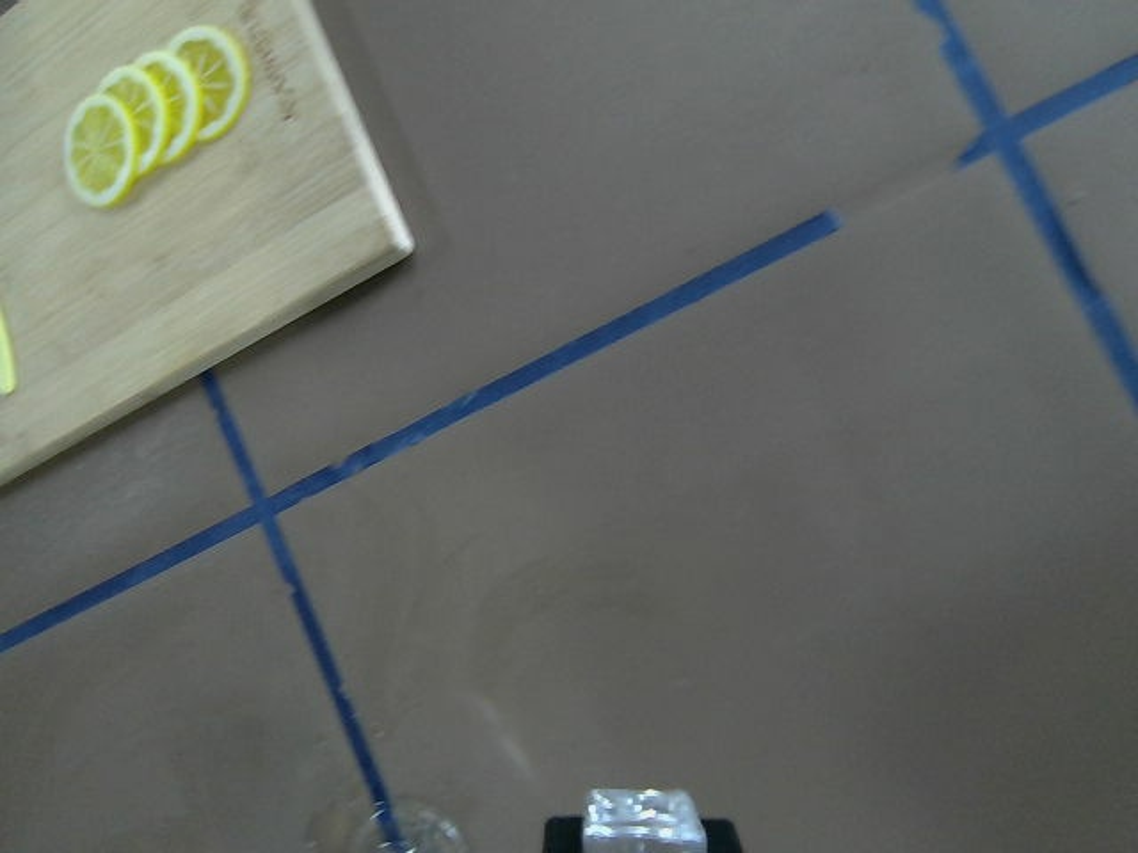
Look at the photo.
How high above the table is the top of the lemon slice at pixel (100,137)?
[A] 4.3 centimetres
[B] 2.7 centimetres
B
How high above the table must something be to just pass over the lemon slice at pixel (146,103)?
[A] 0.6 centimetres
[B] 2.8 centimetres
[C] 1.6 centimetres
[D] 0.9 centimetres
B
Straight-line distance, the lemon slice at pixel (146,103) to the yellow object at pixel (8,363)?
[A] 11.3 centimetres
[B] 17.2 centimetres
B
